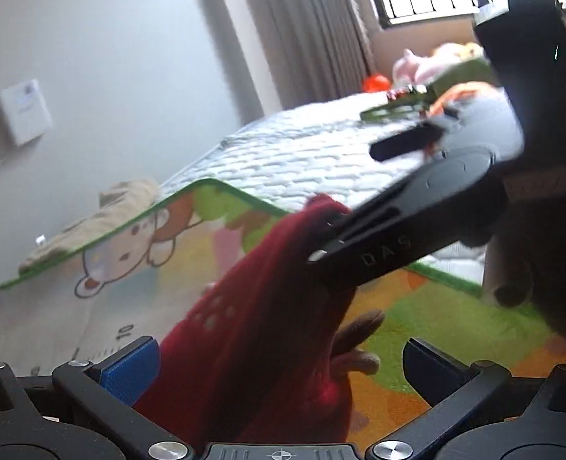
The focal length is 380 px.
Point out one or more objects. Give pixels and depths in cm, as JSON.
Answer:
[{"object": "red fleece garment", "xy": [259, 335], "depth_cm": 15.6}, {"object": "cartoon play mat", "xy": [116, 278], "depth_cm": 57.2}]

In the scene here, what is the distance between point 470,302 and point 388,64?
6.841 ft

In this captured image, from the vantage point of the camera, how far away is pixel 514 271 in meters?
0.17

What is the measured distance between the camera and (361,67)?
204.7cm

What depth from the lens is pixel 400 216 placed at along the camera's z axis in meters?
0.14

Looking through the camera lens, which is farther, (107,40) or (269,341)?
(107,40)

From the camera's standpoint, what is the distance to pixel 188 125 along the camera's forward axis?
4.621 ft

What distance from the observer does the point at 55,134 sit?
2.989ft

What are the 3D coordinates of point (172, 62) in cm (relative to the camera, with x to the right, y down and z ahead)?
(-42.7, -65.4, 133.7)

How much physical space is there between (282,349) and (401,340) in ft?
0.59

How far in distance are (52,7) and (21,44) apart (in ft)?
0.59

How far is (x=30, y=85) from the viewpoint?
0.81 meters

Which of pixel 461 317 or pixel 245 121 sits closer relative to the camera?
pixel 461 317

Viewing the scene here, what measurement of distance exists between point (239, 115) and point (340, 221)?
1.66 meters

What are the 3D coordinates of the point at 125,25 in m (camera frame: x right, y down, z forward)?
(-0.554, -0.730, 1.126)

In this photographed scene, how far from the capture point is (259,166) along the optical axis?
0.98 metres

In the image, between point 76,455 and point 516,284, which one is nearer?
point 76,455

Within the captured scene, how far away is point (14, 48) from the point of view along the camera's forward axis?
77.0 centimetres
